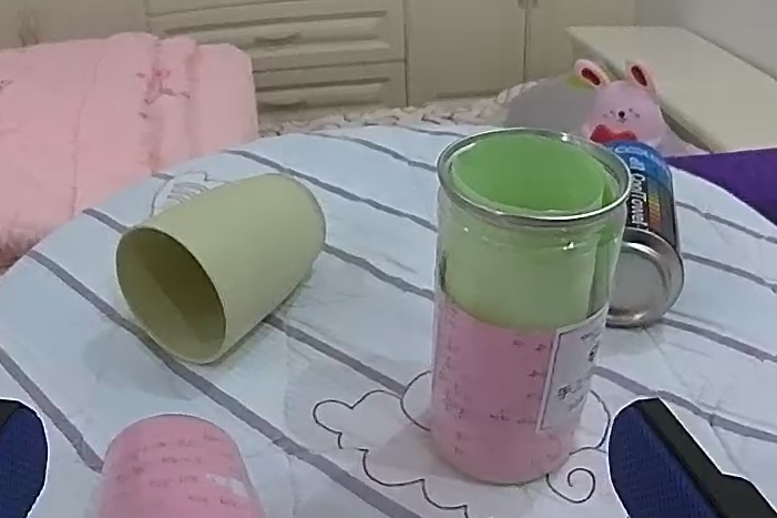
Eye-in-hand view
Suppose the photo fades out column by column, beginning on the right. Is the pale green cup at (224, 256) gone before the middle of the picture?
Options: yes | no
no
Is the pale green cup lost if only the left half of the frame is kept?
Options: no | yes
no
